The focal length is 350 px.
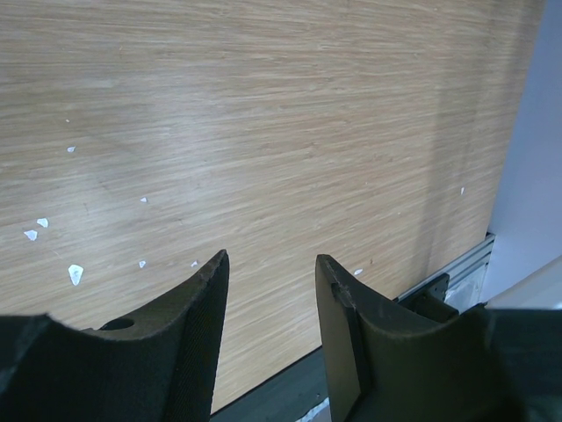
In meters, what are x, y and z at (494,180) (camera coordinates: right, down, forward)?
(0.428, -0.065, 0.686)

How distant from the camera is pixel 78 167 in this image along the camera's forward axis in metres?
0.228

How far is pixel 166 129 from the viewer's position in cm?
25.6

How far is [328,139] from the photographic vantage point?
1.193ft

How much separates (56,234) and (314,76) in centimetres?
25.2

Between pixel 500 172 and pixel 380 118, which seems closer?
pixel 380 118

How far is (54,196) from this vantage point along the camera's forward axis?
0.224m

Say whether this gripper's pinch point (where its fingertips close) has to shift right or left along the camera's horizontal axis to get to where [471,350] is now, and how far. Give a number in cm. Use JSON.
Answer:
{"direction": "right", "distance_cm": 2.4}

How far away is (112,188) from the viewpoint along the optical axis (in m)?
0.245

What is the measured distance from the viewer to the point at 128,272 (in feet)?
0.893

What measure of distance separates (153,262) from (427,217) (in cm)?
43.8

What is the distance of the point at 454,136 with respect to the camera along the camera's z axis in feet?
1.731

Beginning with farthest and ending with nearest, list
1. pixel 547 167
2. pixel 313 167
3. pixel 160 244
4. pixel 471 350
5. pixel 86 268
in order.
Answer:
pixel 547 167, pixel 313 167, pixel 160 244, pixel 86 268, pixel 471 350

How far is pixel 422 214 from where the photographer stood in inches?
21.33

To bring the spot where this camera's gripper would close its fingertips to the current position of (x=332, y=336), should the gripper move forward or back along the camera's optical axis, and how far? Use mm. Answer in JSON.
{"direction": "back", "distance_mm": 48}

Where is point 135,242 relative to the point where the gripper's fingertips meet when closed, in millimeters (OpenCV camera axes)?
(-111, 5, 119)

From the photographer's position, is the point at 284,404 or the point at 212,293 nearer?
the point at 212,293

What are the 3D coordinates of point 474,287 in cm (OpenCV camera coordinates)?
(45.7, 17.7, 81.0)

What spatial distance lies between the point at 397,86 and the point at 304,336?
0.331 metres

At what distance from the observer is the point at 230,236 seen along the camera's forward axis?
32.4 cm

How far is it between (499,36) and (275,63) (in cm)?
42.7

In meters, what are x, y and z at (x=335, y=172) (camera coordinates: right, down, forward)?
(0.060, -0.045, 0.387)

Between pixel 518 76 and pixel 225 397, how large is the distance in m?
0.695

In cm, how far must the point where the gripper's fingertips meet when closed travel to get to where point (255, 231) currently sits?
19.3

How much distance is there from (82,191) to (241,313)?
0.661 ft

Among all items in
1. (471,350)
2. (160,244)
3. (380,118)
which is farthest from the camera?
(380,118)
